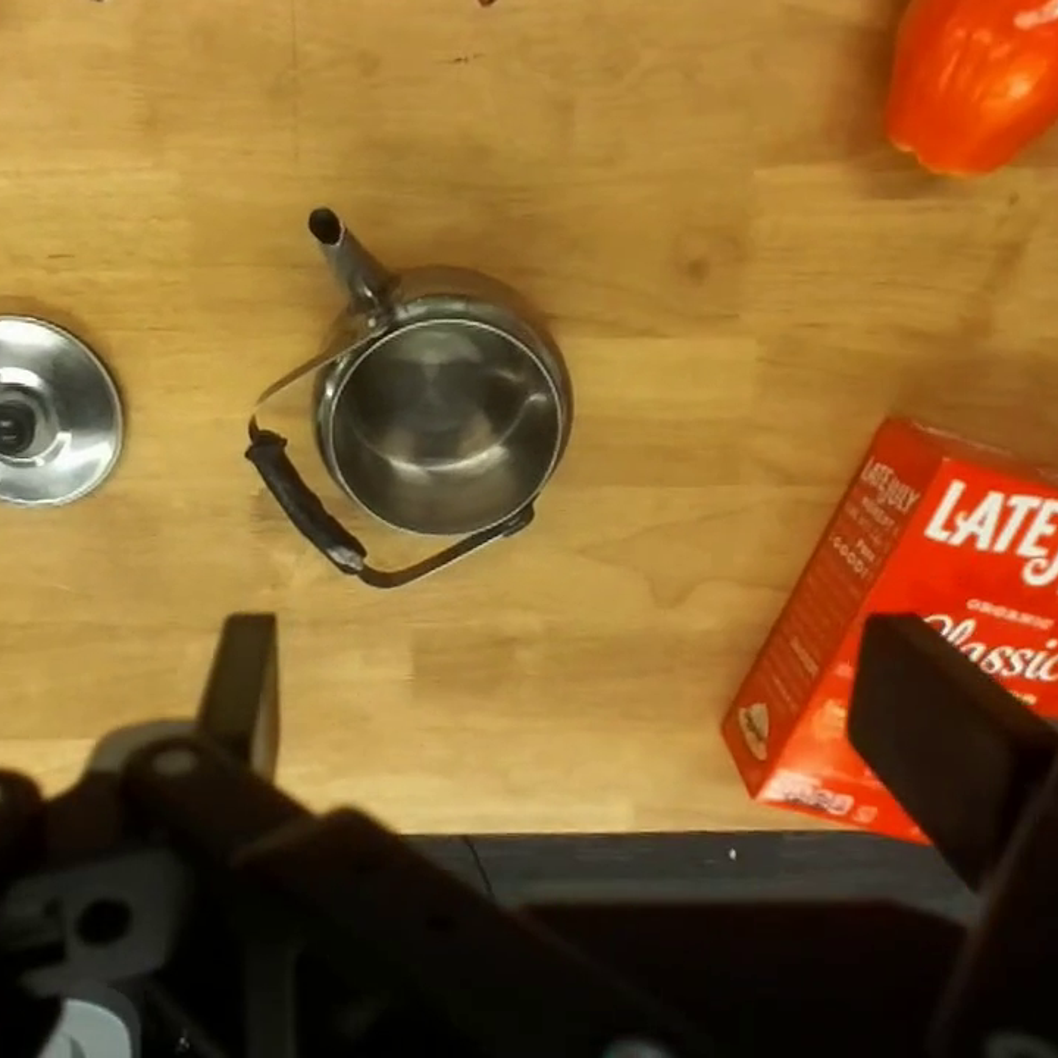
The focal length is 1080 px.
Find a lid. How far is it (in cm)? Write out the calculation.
Location: (62, 388)
Opposite edges: (21, 316), (21, 504)
Apparent size = 504 - 316 = 188 px
Real size ≈ 9.3 cm
Distance from the camera = focal length * real size / apparent size = 1080 * 9.3 / 188 = 53.4 cm
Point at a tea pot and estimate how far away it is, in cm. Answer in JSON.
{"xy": [451, 428], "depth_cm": 52.4}
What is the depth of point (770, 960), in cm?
8.8
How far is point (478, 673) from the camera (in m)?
0.590
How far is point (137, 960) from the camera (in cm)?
11.3
